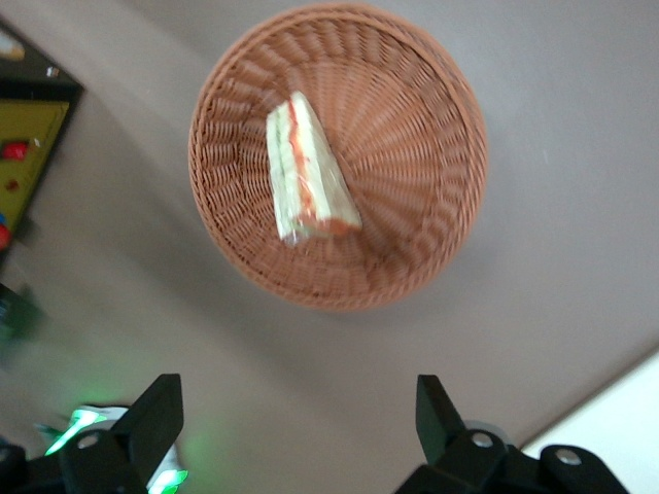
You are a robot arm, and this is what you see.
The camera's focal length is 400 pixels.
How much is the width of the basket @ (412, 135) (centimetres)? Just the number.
28.8

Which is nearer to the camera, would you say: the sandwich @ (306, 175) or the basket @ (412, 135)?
sandwich

